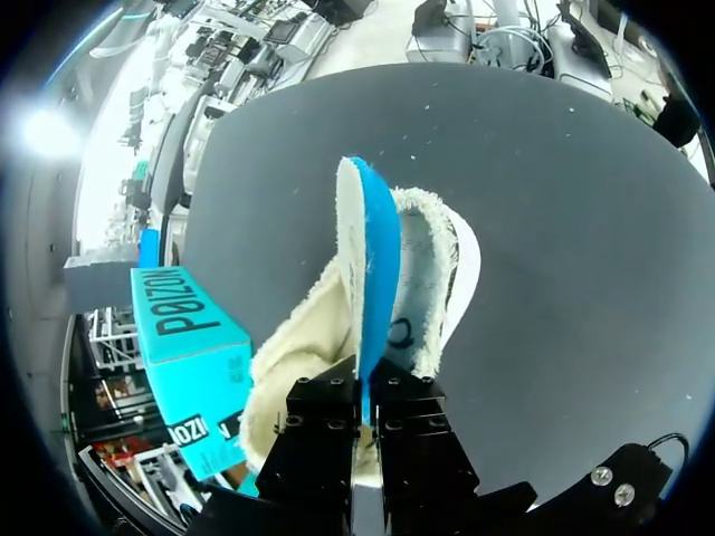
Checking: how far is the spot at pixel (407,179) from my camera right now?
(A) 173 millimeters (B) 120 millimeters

A

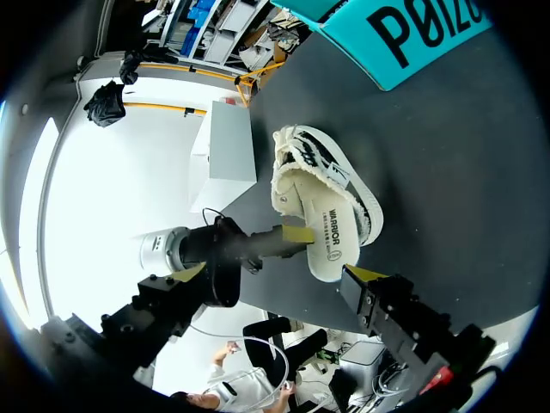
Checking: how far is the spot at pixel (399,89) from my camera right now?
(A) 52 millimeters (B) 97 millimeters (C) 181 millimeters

C

